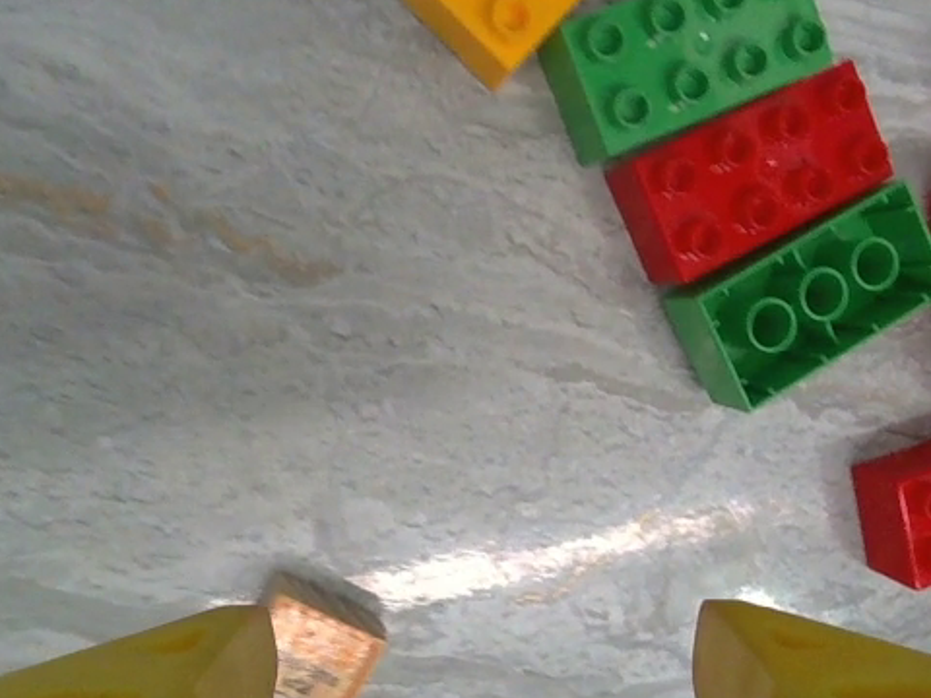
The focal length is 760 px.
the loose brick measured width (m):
0.032
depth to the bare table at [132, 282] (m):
0.176
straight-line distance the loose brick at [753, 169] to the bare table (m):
0.149
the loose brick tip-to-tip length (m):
0.066
